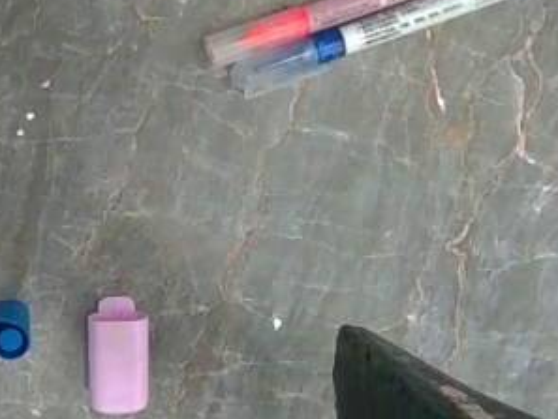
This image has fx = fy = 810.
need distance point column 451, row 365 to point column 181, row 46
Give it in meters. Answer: roughly 0.181 m
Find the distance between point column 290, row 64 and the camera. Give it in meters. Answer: Approximately 0.318 m.
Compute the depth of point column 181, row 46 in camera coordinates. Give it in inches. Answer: It's 12.3 in away.
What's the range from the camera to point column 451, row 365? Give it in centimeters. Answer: The camera is 37.2 cm from point column 451, row 365.
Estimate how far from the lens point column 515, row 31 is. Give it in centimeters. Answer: Maybe 35.3 cm.
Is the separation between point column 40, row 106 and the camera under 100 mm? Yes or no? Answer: No.
